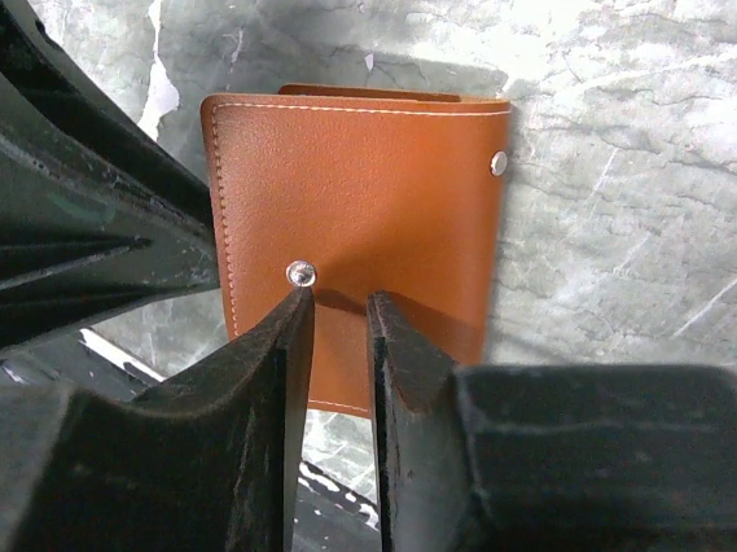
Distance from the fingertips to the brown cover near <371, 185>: 34 millimeters.
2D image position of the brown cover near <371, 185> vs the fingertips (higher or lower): Higher.
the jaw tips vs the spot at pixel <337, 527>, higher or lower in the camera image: Higher.
